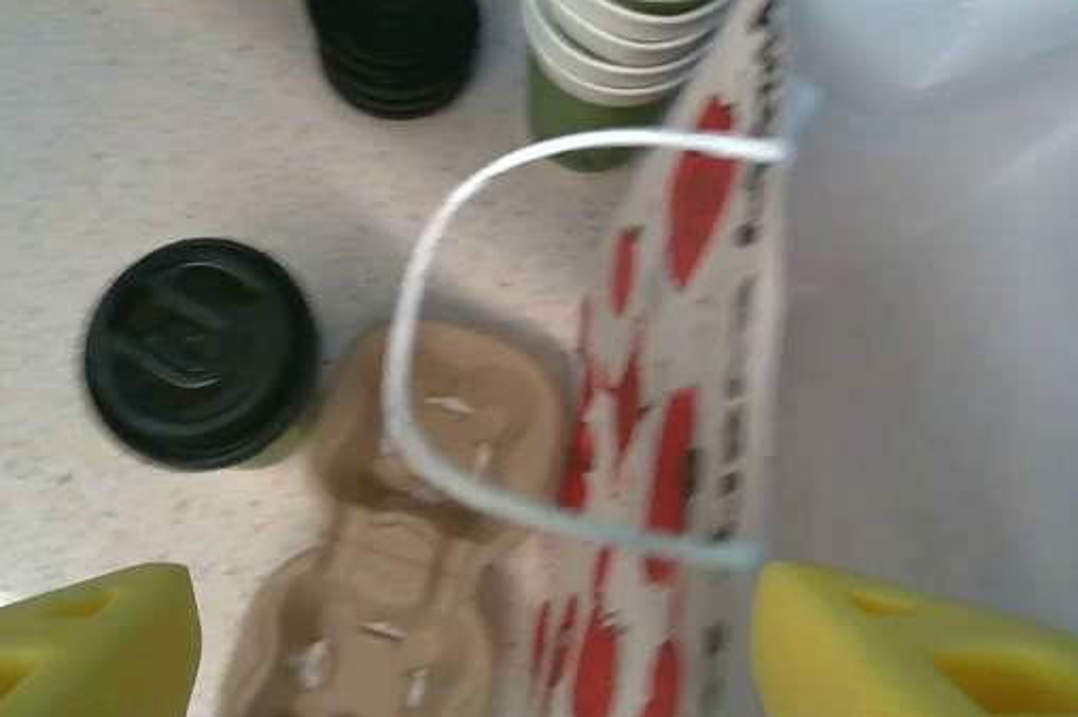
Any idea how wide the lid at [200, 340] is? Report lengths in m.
Something like 0.082m.
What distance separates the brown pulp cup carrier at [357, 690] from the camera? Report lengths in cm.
Close to 37.0cm.
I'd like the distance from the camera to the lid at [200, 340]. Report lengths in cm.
Looks like 30.2cm.
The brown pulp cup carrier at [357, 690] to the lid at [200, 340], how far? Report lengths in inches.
About 7.1in apart.
